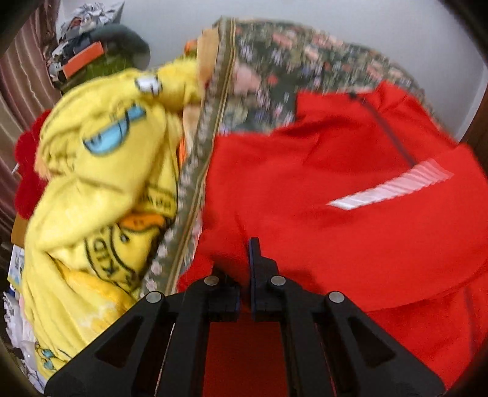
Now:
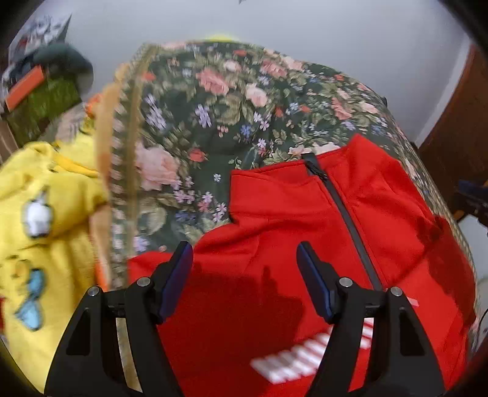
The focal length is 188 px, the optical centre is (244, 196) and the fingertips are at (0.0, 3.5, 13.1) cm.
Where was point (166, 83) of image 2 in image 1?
[250, 36]
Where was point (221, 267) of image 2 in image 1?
[292, 145]
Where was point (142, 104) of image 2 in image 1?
[236, 42]
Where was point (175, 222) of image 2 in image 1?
[254, 120]
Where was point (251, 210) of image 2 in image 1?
[313, 115]
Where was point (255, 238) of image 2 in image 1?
[317, 132]
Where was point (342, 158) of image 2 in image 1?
[375, 93]
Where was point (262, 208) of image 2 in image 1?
[320, 111]
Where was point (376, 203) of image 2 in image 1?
[400, 117]
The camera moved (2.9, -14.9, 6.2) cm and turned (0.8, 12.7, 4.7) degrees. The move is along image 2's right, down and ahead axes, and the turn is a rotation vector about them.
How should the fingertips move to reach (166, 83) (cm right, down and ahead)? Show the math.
Match in image 1: (250, 36)
Lens distortion: too large to triangulate
Depth by eye ≈ 18.5 cm
Right of the camera ≈ -9.6 cm
Down from the camera ≈ -13.8 cm
From the fingertips = (right, down, depth) - fingertips = (-9.6, -13.8, 18.5) - (0.0, 3.5, 13.1) = (-9.6, -17.3, 5.4) cm
Would closing now pinch that exact spot? no
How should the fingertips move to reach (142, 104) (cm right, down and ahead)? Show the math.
Match in image 1: (236, 42)
Lens distortion: too large to triangulate
Depth by eye ≈ 17.0 cm
Right of the camera ≈ -11.5 cm
Down from the camera ≈ -10.4 cm
From the fingertips = (right, down, depth) - fingertips = (-11.5, -10.4, 17.0) - (0.0, 3.5, 13.1) = (-11.5, -13.9, 3.9) cm
Would closing now pinch that exact spot? no
